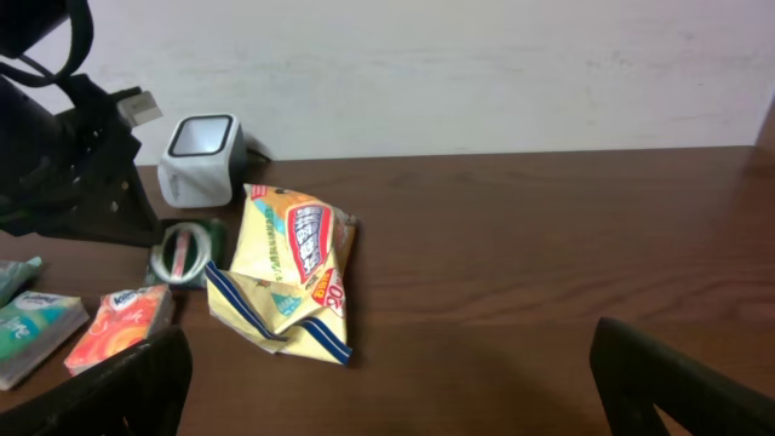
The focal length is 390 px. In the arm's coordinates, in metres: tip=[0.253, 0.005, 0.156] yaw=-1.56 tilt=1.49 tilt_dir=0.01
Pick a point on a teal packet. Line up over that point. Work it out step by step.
Teal packet: at (19, 274)
Going straight down, the gripper lands: below the picture
Error right in the picture ≈ -0.358 m
Error up in the picture ≈ 0.231 m
Picture right, in the arm's axes = (cos(yaw), sin(yaw)) = (cos(-1.56), sin(-1.56)) = (0.011, -1.000)
Picture up, in the arm's axes = (-sin(yaw), cos(yaw)) = (1.000, 0.011)
Move = error right × picture right + error up × picture up = -0.358 × (0.011, -1.000) + 0.231 × (1.000, 0.011) = (0.227, 0.361) m
Target = tip + move = (0.253, 0.005) + (0.227, 0.361) = (0.480, 0.366) m
Length of the move = √(0.227² + 0.361²) = 0.426 m
Lined up already (within 0.02 m)? 0.426 ≥ 0.02, so no
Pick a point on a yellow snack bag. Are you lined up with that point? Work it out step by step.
Yellow snack bag: at (275, 297)
Going straight down, the gripper lands: below the picture
Error right in the picture ≈ -0.084 m
Error up in the picture ≈ 0.153 m
Picture right, in the arm's axes = (cos(yaw), sin(yaw)) = (cos(-1.56), sin(-1.56)) = (0.011, -1.000)
Picture up, in the arm's axes = (-sin(yaw), cos(yaw)) = (1.000, 0.011)
Move = error right × picture right + error up × picture up = -0.084 × (0.011, -1.000) + 0.153 × (1.000, 0.011) = (0.152, 0.086) m
Target = tip + move = (0.253, 0.005) + (0.152, 0.086) = (0.405, 0.091) m
Length of the move = √(0.152² + 0.086²) = 0.175 m
Lined up (within 0.02 m)? 0.175 ≥ 0.02, so no
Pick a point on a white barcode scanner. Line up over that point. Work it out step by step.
White barcode scanner: at (202, 164)
Going straight down, the gripper lands: below the picture
Error right in the picture ≈ -0.224 m
Error up in the picture ≈ 0.375 m
Picture right, in the arm's axes = (cos(yaw), sin(yaw)) = (cos(-1.56), sin(-1.56)) = (0.011, -1.000)
Picture up, in the arm's axes = (-sin(yaw), cos(yaw)) = (1.000, 0.011)
Move = error right × picture right + error up × picture up = -0.224 × (0.011, -1.000) + 0.375 × (1.000, 0.011) = (0.373, 0.228) m
Target = tip + move = (0.253, 0.005) + (0.373, 0.228) = (0.626, 0.233) m
Length of the move = √(0.373² + 0.228²) = 0.437 m
Lined up already (within 0.02 m)? 0.437 ≥ 0.02, so no
